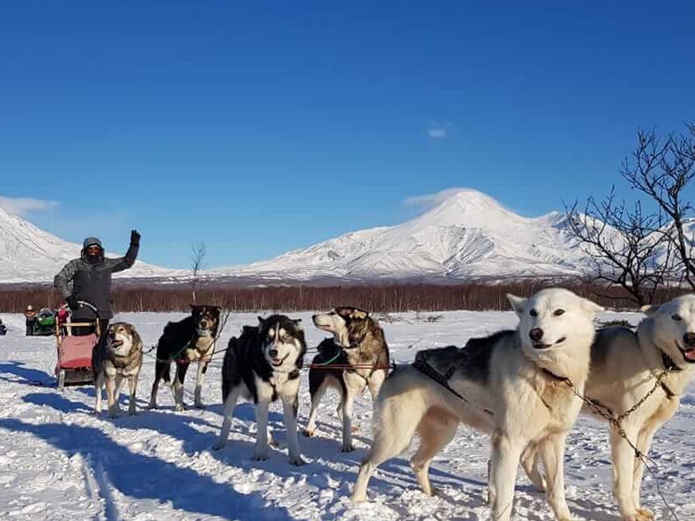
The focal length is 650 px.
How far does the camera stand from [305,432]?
7.02 m

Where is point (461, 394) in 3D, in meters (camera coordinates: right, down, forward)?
(0.74, 0.88, 4.27)

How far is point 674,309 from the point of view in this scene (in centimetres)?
403

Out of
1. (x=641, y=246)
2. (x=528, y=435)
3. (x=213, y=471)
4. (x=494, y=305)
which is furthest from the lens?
(x=494, y=305)

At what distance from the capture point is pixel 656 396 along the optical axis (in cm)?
405

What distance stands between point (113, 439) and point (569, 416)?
4904 mm

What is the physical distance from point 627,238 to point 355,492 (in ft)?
33.0

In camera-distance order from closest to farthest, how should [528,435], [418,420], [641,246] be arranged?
[528,435] → [418,420] → [641,246]

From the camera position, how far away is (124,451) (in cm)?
629

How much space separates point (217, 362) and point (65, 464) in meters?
9.30

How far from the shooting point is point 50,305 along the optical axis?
4570cm

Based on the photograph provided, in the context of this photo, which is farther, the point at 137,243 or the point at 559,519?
the point at 137,243

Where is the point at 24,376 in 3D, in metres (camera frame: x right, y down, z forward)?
(-6.18, 2.22, 12.23)

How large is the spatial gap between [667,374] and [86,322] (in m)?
8.46

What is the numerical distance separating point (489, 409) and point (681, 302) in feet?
4.33

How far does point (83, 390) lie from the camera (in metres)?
10.6

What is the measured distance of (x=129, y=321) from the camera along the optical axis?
34111 millimetres

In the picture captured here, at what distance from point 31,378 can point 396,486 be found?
374 inches

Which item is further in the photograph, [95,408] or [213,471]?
[95,408]

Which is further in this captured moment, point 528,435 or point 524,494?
point 524,494

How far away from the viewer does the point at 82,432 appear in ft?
23.7

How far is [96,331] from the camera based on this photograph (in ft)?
33.2

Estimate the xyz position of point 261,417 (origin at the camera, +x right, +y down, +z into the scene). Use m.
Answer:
(-0.79, 1.44, 5.94)
